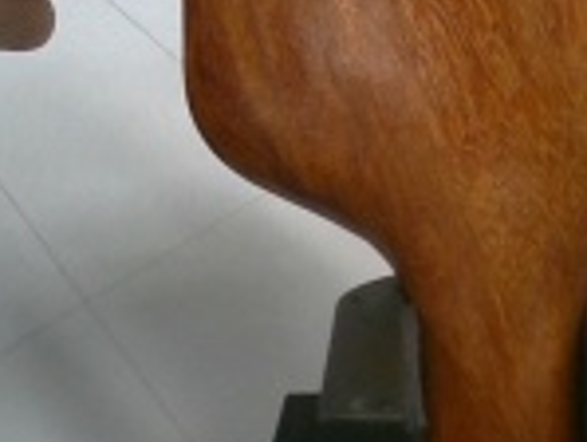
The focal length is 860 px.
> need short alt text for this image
Curved brown wooden piece above pale tiles
> Depth estimate for point column 577, row 211, please. Tell me briefly.
Point column 577, row 211 sits about 8.4 cm away.
> From the camera, how far is point column 214, row 195? Tell me briefly.
I'd say 33.7 cm.
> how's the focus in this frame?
Soft and a bit blurry
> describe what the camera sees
A smooth reddish-brown wooden object with a curved edge that narrows toward the bottom, next to a dark gripper-like part, over a pale tiled surface.
> Can you tell how far point column 317, row 294 is from the camera? Tell me briefly.
It's about 29.0 cm away.
> Compute the depth of the point @ column 506, row 428 in camera coordinates. Tell me briefly.
Approximately 8.2 cm.
